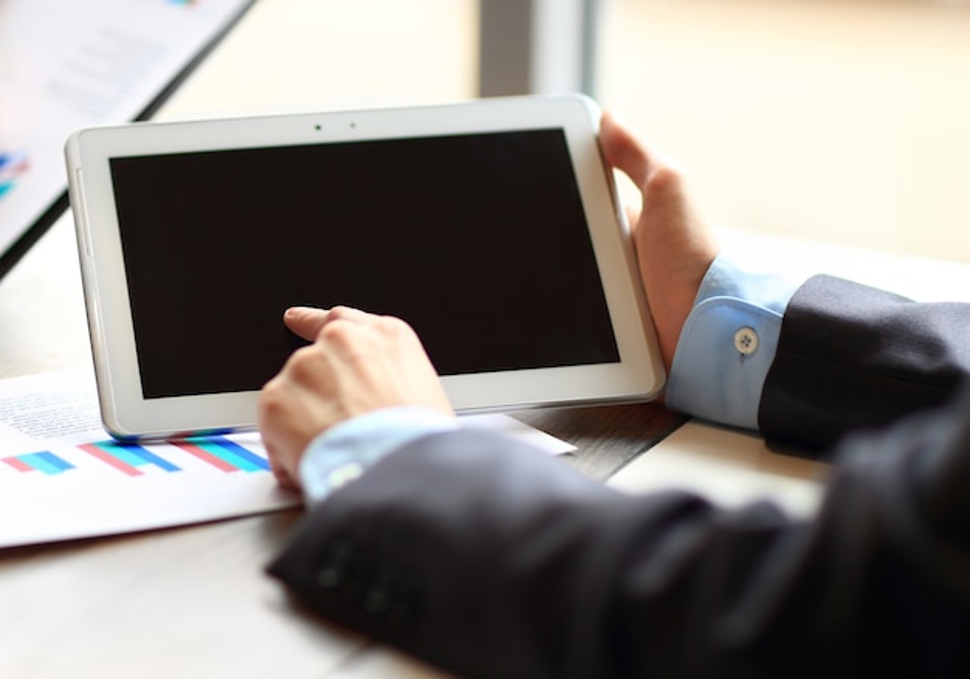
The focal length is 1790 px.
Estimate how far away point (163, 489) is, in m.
0.72
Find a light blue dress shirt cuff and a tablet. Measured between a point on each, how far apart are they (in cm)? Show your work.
Light blue dress shirt cuff: pixel (729, 344), depth ≈ 81.0 cm
Tablet: pixel (355, 241), depth ≈ 80.4 cm
Offset in the image plane ≈ 17.5 cm
Depth offset = 81.0 - 80.4 = 0.6 cm
Straight-line distance = √(offset in the image plane² + depth offset²) = √(17.5² + 0.6²) = 17.5 cm
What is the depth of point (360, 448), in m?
0.67
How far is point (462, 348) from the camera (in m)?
0.80
